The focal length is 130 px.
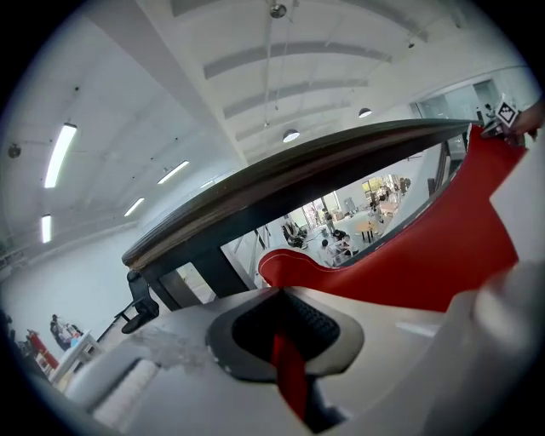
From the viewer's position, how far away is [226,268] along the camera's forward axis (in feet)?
0.655

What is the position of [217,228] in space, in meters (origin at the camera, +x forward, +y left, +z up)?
(0.166, 0.081, -0.008)

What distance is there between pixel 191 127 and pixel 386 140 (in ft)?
14.372

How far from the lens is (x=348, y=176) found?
0.561 ft

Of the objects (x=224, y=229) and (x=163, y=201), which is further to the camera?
(x=163, y=201)

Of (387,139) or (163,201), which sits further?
(163,201)

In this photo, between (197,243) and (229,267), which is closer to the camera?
(197,243)

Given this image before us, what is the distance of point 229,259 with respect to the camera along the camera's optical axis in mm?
204

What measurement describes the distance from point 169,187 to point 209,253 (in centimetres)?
568.8

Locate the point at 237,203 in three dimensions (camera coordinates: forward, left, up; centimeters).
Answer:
(15.8, 5.1, 2.4)

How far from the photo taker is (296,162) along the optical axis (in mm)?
155

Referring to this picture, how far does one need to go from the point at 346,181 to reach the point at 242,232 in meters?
0.169

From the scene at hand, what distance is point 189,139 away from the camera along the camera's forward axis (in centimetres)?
306.3

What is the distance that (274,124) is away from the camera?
14.307 feet

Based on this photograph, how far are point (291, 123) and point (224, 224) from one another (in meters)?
6.202

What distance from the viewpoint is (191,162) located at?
152.08 inches

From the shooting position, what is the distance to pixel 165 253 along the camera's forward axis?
0.535 feet
